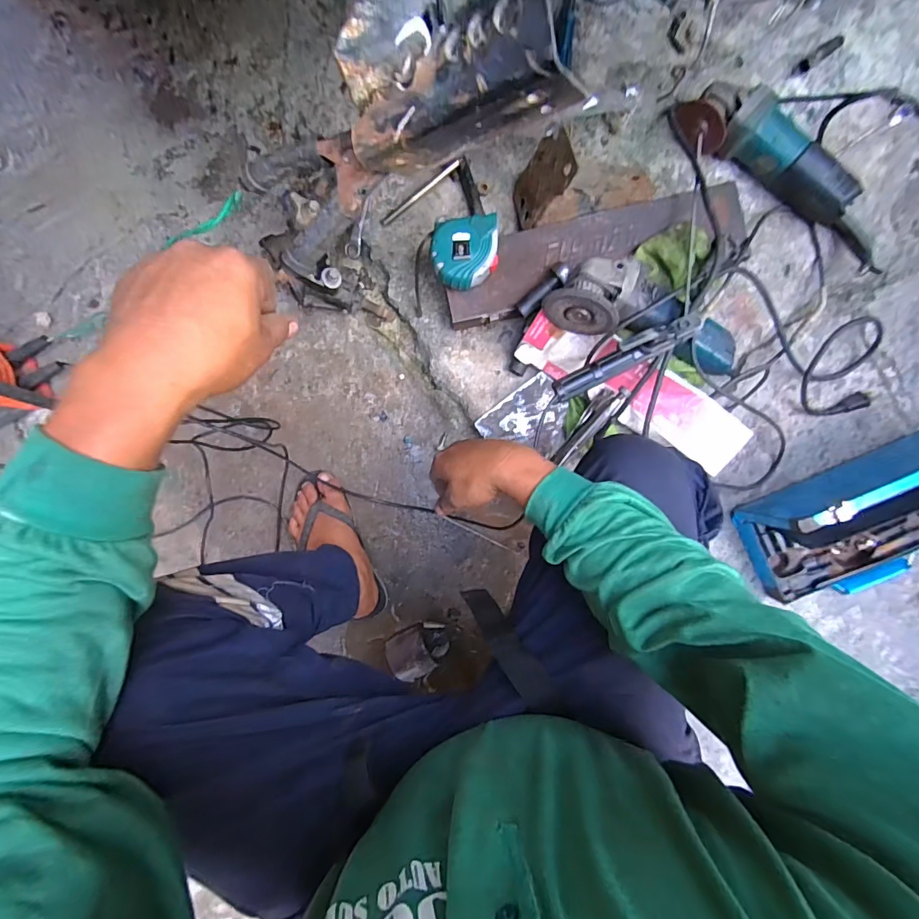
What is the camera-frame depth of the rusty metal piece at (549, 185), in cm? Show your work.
Edge pixels: (570, 141), (517, 226)
Physical span parallel to the image plane ≈ 13.8 cm
Span in the image = √((570 - 517)² + (226 - 141)²) = 100 px
Focal length ≈ 450 px
Distance from the camera = focal length × physical span / span in the image = 450 × 13.8 / 100 = 62.1 cm
